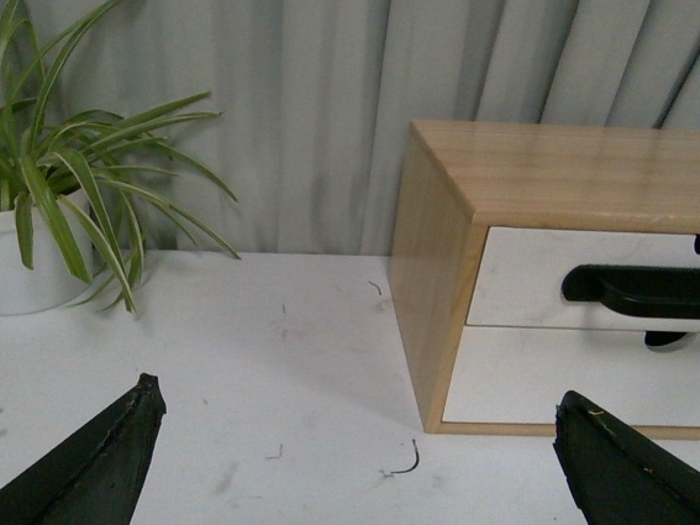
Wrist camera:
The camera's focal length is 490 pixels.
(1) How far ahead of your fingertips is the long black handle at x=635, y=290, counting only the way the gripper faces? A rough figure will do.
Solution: 20 cm along the approach axis.
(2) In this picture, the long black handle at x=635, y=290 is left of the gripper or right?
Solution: Right, I think.
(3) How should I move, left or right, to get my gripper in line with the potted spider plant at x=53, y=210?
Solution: The answer is left.
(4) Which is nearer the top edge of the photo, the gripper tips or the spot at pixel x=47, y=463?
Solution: The gripper tips are closer to the top edge than the spot at pixel x=47, y=463.
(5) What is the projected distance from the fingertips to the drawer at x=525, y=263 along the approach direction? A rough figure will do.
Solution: Close to 22 cm.
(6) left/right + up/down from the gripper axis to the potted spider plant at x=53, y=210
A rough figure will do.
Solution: Move the gripper 24 cm to the left and 10 cm down.
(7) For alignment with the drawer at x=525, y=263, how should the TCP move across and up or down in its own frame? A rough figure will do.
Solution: The in-plane displacement from the gripper axis to the drawer at x=525, y=263 amounts to 14 cm to the right and 9 cm down.
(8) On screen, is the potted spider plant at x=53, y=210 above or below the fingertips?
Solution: The potted spider plant at x=53, y=210 appears above the fingertips in the image.
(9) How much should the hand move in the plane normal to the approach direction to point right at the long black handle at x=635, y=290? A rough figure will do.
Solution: The in-plane displacement from the gripper axis to the long black handle at x=635, y=290 amounts to 21 cm to the right and 10 cm down.
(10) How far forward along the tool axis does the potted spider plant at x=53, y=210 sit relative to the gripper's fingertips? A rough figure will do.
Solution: 35 cm from the fingertips.
